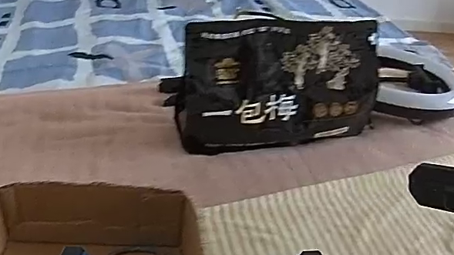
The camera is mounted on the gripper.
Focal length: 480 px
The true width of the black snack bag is 14.5 centimeters.
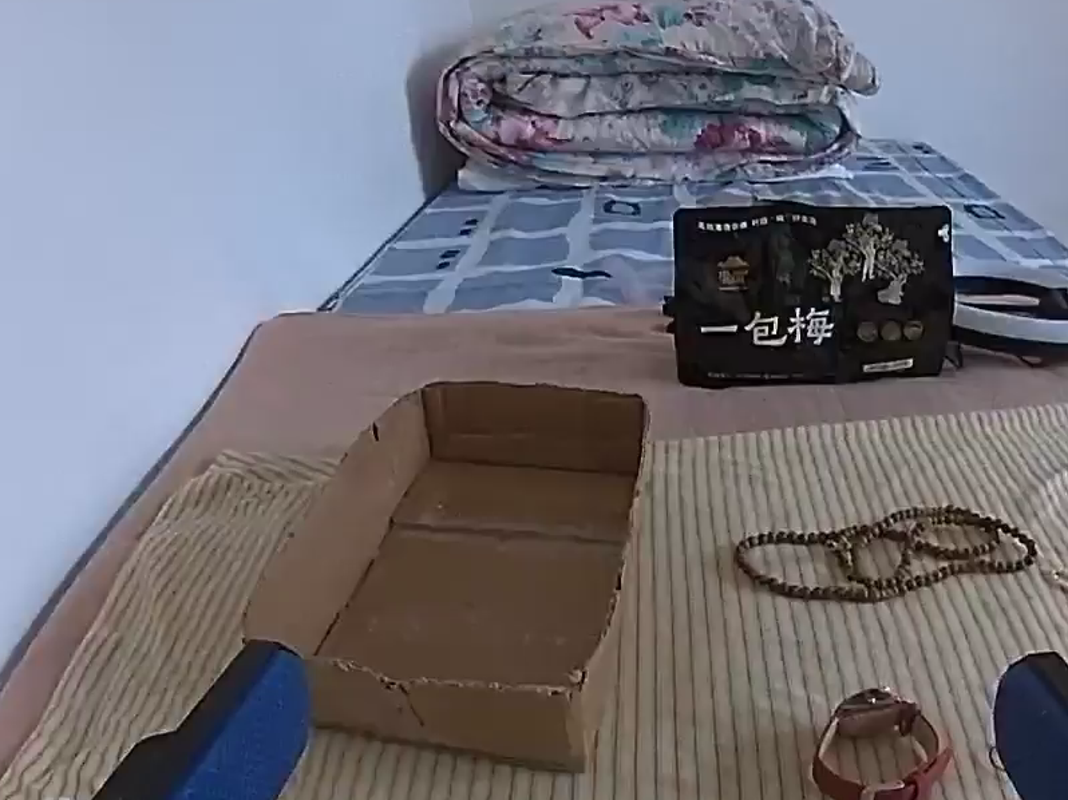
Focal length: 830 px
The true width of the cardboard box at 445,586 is 18.6 centimeters.
